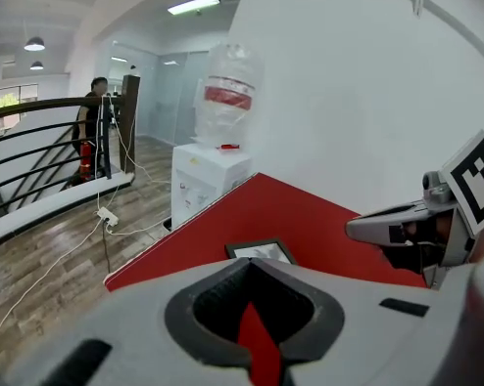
From the camera's point of view, how much farther is the point at column 228, row 59 than the point at column 164, row 238 in millimeters? No need to be exact. 124 millimeters.
depth from camera for the point at column 134, row 111
In millimeters, please. No need to be exact. 1354 millimeters.
what's the real distance the point at column 164, row 238 to the point at column 263, row 89
In millimeters, please. No need to be exact. 803 millimeters.
Tell me the distance between the camera and the point at column 149, row 233. In millimeters, please. No need to be exact. 1163 millimeters.
Please tell me the depth of the point at column 263, row 89 as seen from the camera. In millimeters, please. No need to be exact. 677 millimeters.
How far does the point at column 269, row 194 lie from the point of view of this shot in millimeters? No need to be exact. 635 millimeters.
How far into the scene is the point at column 255, row 65, counting from the camera in millimeters? No need to be exact. 472 millimeters.
